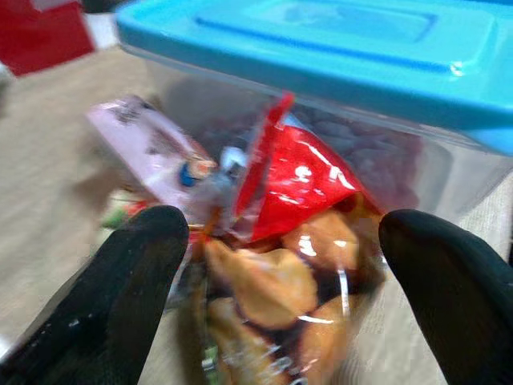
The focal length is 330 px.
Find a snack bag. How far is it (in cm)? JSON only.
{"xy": [285, 289], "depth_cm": 9.4}
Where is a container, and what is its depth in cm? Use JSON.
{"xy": [401, 83], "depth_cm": 9.7}
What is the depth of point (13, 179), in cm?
19.7
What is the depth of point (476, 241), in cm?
7.1
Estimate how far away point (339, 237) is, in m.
0.10
